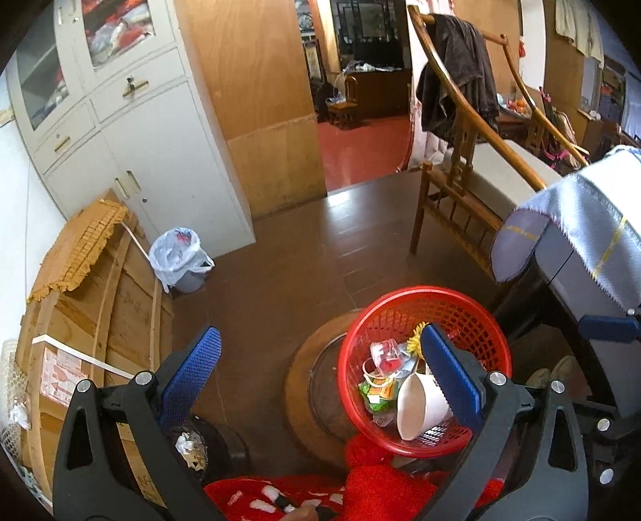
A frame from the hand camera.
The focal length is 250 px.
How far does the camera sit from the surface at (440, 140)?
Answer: 1.571 meters
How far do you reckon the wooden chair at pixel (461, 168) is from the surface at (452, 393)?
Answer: 0.720 meters
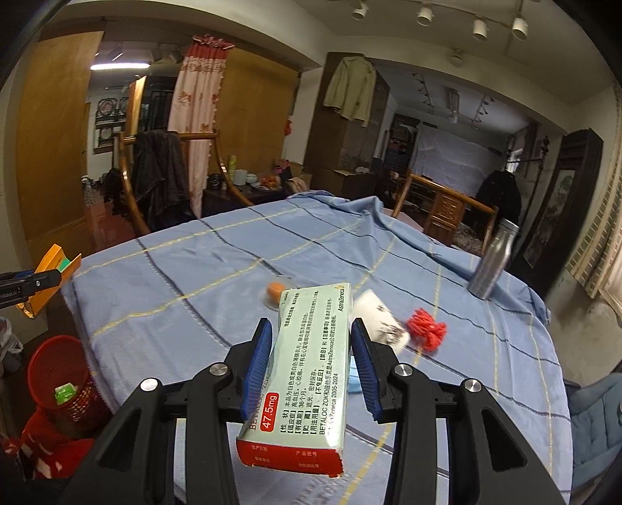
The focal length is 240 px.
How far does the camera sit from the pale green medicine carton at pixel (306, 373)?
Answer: 0.089 meters
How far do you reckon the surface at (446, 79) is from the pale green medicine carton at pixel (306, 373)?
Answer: 3.674 meters
